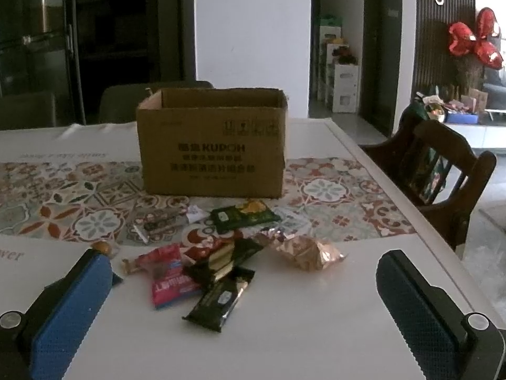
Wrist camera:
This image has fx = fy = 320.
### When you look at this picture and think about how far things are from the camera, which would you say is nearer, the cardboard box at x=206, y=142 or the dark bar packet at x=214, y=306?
dark bar packet

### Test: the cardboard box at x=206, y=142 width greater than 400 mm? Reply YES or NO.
NO

